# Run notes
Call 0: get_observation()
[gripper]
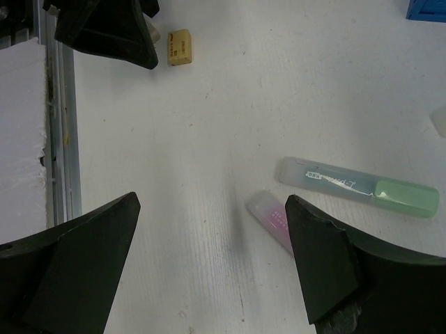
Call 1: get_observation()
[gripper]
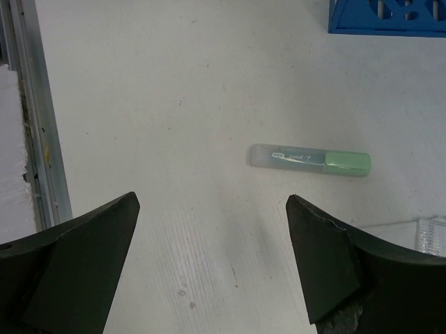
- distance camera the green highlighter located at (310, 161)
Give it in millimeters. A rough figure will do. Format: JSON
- {"answer_mm": 273}
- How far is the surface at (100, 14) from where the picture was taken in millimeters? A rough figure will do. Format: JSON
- {"answer_mm": 364}
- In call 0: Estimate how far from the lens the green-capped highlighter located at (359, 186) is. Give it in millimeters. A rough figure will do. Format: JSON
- {"answer_mm": 214}
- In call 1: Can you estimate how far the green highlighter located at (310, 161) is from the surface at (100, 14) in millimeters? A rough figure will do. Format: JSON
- {"answer_mm": 335}
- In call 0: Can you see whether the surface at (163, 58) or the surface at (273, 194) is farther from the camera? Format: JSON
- {"answer": "surface at (163, 58)"}
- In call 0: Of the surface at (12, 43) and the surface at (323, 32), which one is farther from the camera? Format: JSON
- {"answer": "surface at (12, 43)"}
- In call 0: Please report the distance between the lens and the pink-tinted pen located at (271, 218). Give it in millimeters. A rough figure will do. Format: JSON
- {"answer_mm": 229}
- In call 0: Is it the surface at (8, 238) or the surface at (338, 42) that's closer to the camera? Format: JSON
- {"answer": "surface at (338, 42)"}
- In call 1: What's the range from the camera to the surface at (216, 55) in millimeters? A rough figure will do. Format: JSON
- {"answer_mm": 327}
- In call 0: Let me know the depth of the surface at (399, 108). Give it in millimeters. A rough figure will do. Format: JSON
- {"answer_mm": 227}
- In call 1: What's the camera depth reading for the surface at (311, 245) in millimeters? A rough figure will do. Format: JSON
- {"answer_mm": 111}
